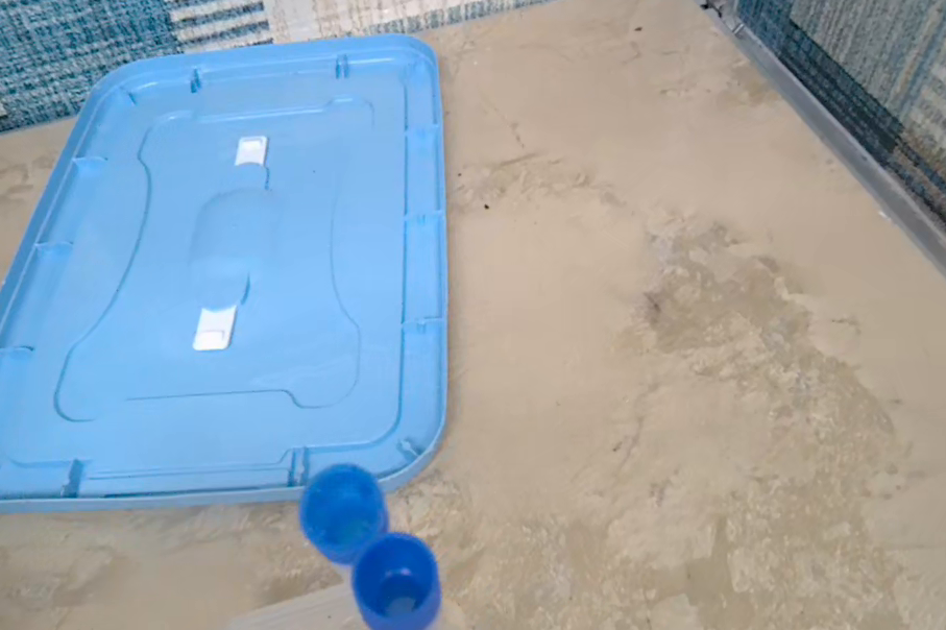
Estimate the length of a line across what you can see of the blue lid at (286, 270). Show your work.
True span ≈ 24.9 cm
Edges: (4, 285), (444, 262)
Span in pixels = √((444 - 4)² + (285 - 262)²) = 441 px
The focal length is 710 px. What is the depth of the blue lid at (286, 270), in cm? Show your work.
Depth = focal length × true span / span in pixels = 710 × 24.9 / 441 = 40.1 cm
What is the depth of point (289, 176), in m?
0.437
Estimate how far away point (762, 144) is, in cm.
41.9
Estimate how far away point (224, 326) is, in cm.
37.2
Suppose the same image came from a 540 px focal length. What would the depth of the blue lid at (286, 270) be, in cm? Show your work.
Depth = focal length × true span / span in pixels = 540 × 24.9 / 441 = 30.5 cm
